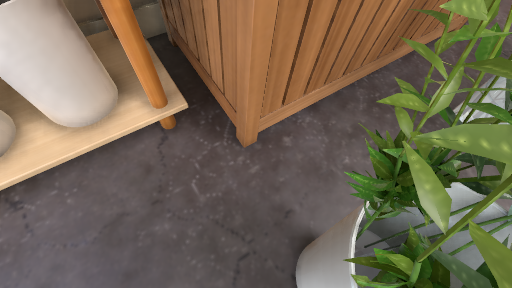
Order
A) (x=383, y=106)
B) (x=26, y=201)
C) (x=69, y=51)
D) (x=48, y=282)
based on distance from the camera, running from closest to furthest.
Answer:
(x=69, y=51)
(x=48, y=282)
(x=26, y=201)
(x=383, y=106)

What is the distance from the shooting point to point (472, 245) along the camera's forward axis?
0.291 m

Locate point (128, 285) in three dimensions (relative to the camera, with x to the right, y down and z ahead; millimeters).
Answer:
(-247, 274, 471)

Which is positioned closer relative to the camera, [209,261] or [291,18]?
[291,18]

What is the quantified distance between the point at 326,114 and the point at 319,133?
0.233 feet

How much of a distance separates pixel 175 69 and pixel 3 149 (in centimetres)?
43.4

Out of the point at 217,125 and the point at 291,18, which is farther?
the point at 217,125

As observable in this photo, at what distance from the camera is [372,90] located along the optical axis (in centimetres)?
75.9

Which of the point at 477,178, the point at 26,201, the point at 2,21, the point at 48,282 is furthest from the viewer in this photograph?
the point at 26,201

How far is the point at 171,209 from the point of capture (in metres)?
0.545

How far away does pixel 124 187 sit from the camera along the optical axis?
56.0cm

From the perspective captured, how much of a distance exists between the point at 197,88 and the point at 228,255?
0.459 meters

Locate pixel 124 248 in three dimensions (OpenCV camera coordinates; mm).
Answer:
(-271, 215, 501)

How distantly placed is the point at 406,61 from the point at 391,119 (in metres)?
0.273

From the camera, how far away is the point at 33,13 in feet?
1.107

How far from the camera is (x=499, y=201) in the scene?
2.010 ft

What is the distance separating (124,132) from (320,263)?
0.465 m

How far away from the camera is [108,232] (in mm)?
513

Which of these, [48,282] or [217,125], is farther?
[217,125]

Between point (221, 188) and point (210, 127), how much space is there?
0.173 meters

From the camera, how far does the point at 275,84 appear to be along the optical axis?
1.576 ft

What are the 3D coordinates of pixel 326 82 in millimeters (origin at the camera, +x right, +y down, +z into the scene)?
(178, -155, 613)

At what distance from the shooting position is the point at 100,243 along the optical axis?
19.77 inches
